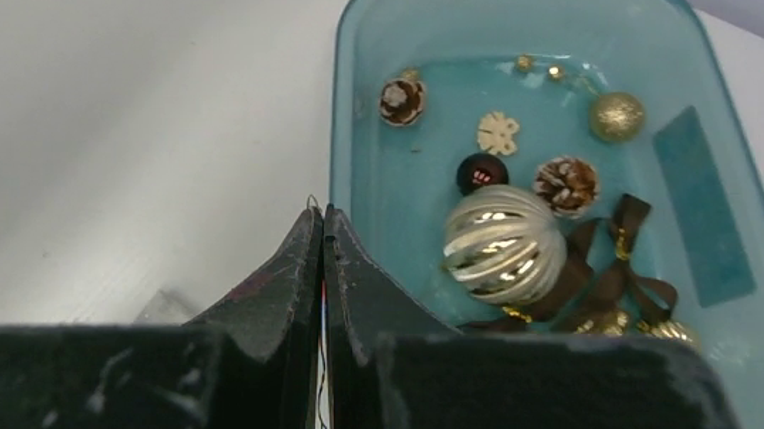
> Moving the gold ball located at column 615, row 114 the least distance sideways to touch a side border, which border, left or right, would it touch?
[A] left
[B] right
B
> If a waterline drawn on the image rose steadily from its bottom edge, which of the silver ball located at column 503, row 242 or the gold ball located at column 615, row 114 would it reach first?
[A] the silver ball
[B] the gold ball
A
